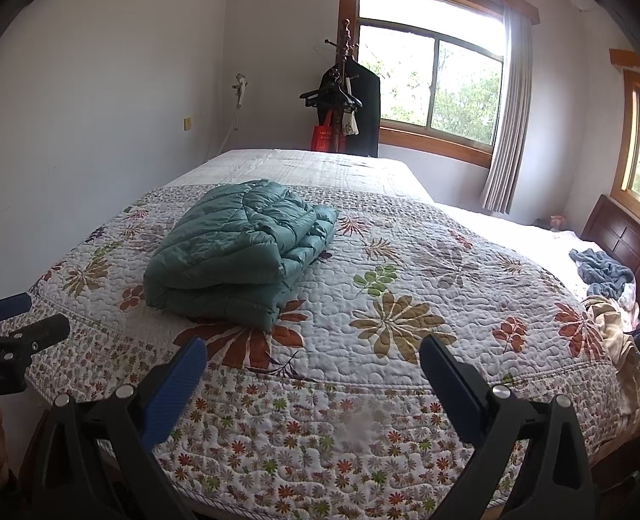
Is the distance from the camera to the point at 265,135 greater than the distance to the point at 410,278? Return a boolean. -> True
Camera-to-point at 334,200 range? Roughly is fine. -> About 71 centimeters.
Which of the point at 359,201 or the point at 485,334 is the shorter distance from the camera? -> The point at 485,334.
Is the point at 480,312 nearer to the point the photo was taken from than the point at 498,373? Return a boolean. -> False
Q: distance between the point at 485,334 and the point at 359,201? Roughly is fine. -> About 50 centimeters.
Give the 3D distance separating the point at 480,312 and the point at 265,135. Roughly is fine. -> About 214 centimeters.
